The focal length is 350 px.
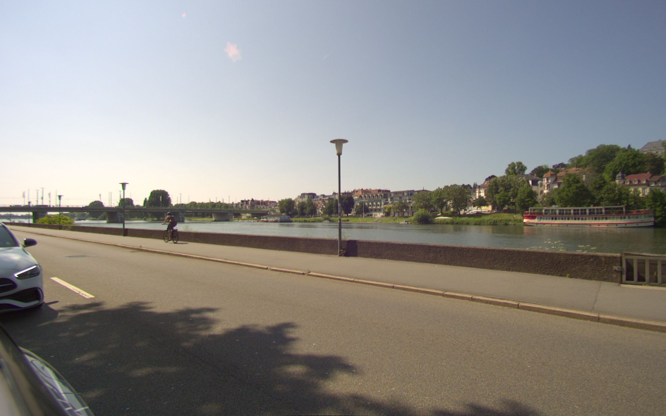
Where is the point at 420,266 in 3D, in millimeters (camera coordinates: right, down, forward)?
(2516, 1579, 9408)

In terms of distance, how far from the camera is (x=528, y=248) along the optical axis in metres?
8.48

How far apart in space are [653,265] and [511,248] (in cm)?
257

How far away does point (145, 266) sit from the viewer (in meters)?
10.7

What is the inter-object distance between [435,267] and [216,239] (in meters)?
11.8

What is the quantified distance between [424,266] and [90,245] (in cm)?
1955

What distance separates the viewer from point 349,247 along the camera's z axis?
11798 millimetres

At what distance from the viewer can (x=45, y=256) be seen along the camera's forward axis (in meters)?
13.7

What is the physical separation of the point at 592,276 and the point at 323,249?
7.82 m

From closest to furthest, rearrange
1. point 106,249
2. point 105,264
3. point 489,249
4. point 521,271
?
point 521,271 → point 489,249 → point 105,264 → point 106,249

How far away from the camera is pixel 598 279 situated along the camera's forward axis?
728 cm

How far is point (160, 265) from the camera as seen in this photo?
36.5ft

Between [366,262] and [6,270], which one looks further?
[366,262]

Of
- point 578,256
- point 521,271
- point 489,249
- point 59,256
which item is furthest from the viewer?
point 59,256

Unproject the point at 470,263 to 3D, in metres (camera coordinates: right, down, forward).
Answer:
(3.75, 1.45, 9.13)

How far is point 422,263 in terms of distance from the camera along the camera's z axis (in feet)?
32.6

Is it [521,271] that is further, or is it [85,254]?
[85,254]

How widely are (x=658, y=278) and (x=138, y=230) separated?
2738 centimetres

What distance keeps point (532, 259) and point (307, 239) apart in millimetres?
7494

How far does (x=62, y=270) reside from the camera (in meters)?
9.87

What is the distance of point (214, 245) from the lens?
17.5 meters

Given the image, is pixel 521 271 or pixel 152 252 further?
pixel 152 252

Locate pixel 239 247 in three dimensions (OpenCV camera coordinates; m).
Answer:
(-4.10, 1.83, 16.07)
